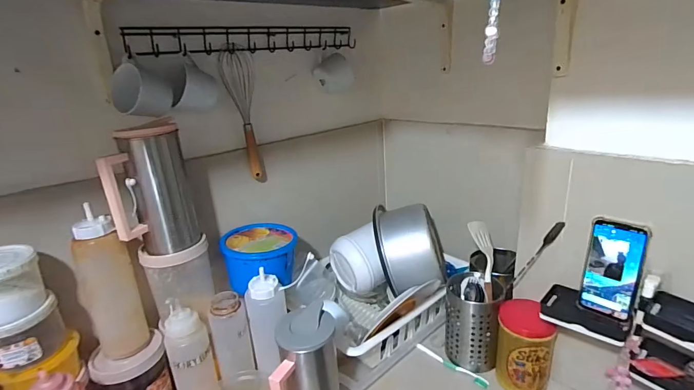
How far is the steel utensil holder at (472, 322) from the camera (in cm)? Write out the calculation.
Edges: (479, 273), (464, 369)
True size across the view ≈ 21.4 cm
Size in pixels = √((479 − 464)² + (369 − 273)²) = 97 px
Focal length ≈ 370 px
Depth = focal length × true size / size in pixels = 370 × 21.4 / 97 = 81.6 cm
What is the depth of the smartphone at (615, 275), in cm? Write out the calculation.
Edges: (622, 220), (603, 314)
True size across the view ≈ 15.8 cm
Size in pixels = √((622 − 603)² + (314 − 220)²) = 96 px
Depth = focal length × true size / size in pixels = 370 × 15.8 / 96 = 60.9 cm
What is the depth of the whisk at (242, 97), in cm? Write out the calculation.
Edges: (234, 44), (254, 178)
True size across the view ≈ 30.0 cm
Size in pixels = √((254 − 234)² + (178 − 44)²) = 135 px
Depth = focal length × true size / size in pixels = 370 × 30.0 / 135 = 82.2 cm
